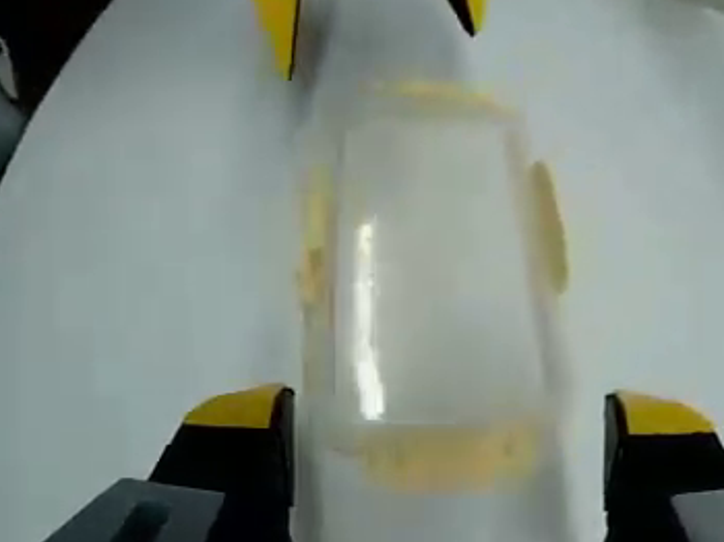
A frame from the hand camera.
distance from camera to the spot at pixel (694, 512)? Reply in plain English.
It's roughly 4.8 centimeters from the lens.

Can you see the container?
Yes

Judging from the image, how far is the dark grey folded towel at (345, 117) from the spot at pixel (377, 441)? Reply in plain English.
I can't find the dark grey folded towel in this picture.

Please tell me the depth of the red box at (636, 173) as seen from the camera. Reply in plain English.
No red box in view, so I can't say.

